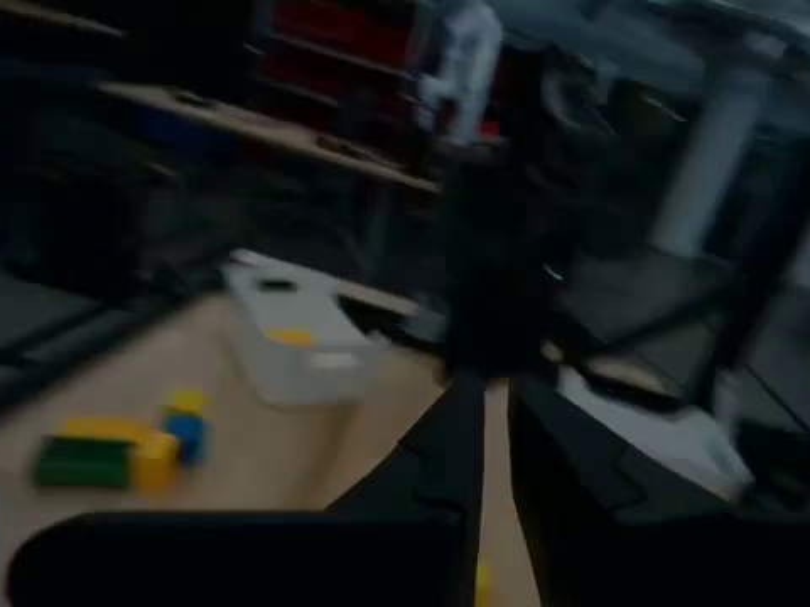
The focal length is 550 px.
The gap from the gripper tips to the green block is around seventeen inches.
In the wrist camera frame, the gripper points at the blue cube by going down.
For the fingertips to be even with the blue cube, the arm must advance twelve inches.
